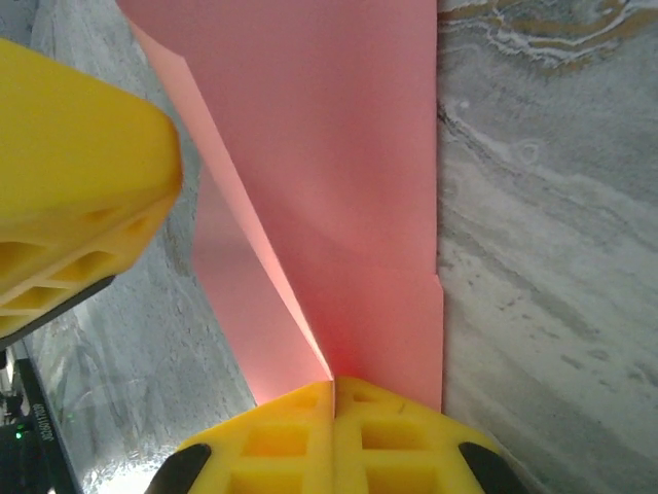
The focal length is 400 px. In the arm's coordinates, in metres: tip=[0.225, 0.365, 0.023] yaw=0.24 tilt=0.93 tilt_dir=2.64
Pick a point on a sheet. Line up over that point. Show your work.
Sheet: pixel (339, 206)
Where the gripper would land: (353, 394)
Error right in the picture ~ 0.006 m (as if seen from straight overhead; perspective puts the point's pixel left of the landing spot)
Error up in the picture ~ 0.044 m
Picture right, in the arm's axes = (cos(yaw), sin(yaw)) = (cos(0.24), sin(0.24)) = (0.971, 0.238)
Picture up, in the arm's axes = (-sin(yaw), cos(yaw)) = (-0.238, 0.971)
Move = error right * picture right + error up * picture up = 0.006 * (0.971, 0.238) + 0.044 * (-0.238, 0.971) = (-0.005, 0.044) m
Target = tip + move = (0.225, 0.365) + (-0.005, 0.044) = (0.220, 0.409) m
Length of the move = sqrt((-0.005)**2 + 0.044**2) = 0.044 m
Already lined up (within 0.02 m)? 0.044 >= 0.02, so no
